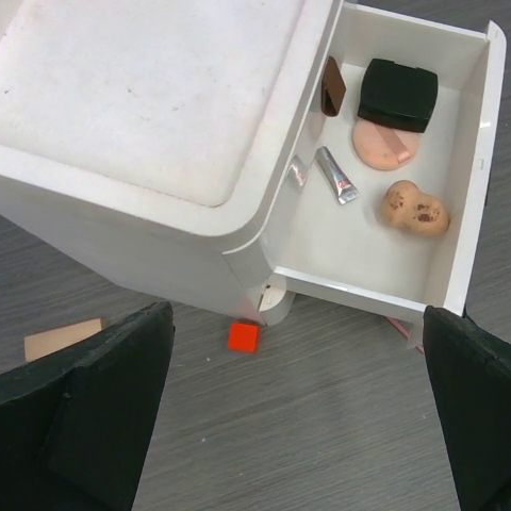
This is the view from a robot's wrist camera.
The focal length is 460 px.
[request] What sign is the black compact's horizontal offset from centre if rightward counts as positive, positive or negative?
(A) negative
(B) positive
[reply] B
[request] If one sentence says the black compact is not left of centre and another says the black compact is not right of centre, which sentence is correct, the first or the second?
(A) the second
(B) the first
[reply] B
